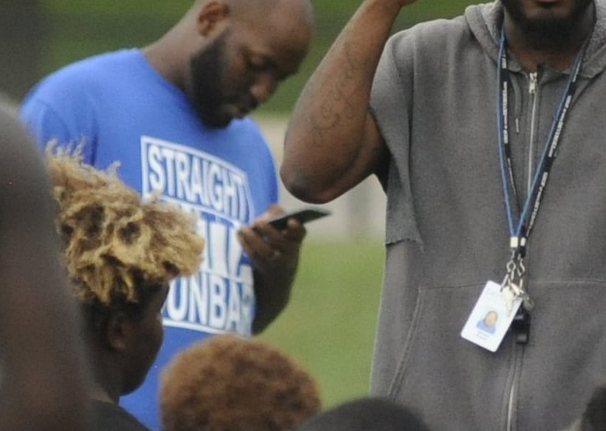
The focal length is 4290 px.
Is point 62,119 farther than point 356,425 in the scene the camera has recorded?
Yes

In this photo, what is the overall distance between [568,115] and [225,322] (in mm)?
1965

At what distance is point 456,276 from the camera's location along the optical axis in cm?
925

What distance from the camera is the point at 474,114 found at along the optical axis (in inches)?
369

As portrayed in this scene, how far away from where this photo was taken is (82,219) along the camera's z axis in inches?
329

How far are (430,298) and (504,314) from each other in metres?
0.33

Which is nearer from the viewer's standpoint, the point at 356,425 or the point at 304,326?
the point at 356,425

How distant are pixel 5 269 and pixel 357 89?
4170 mm

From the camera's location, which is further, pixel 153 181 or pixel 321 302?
pixel 321 302

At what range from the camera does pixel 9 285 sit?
5146 mm

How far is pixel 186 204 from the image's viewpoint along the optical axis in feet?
35.9

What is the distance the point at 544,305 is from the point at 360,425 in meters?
2.83

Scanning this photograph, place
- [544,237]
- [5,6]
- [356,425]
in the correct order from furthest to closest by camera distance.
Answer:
[5,6]
[544,237]
[356,425]

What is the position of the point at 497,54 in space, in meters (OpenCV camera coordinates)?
(0.43, -0.36, 9.45)

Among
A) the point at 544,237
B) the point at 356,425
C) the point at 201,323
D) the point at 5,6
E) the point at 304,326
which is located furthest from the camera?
the point at 5,6

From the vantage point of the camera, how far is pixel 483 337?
9020 millimetres

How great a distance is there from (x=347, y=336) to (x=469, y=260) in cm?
1516

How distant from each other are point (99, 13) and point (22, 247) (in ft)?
203

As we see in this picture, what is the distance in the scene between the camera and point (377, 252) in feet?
101

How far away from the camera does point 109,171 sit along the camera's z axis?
368 inches

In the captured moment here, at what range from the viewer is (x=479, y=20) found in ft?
31.5

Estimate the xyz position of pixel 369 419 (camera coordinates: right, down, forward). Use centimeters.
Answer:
(10, 30, 627)

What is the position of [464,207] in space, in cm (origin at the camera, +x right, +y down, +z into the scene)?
(35, -2, 931)
